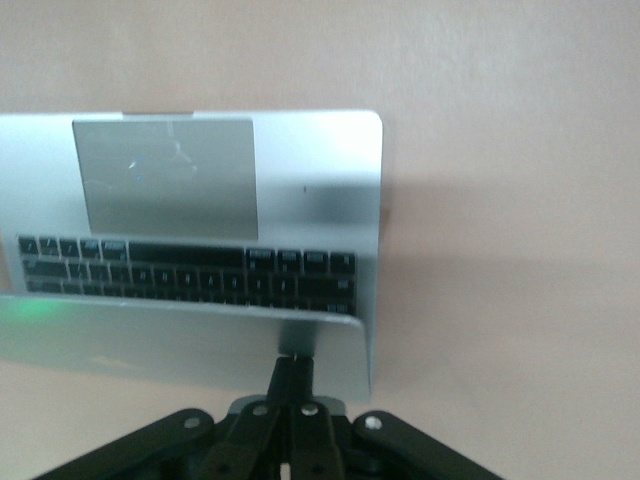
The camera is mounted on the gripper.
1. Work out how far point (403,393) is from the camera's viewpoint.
0.297 m.
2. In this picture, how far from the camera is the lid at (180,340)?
0.166 m.
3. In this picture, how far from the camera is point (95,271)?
0.306 m.
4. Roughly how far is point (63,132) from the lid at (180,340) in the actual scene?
0.210 m.
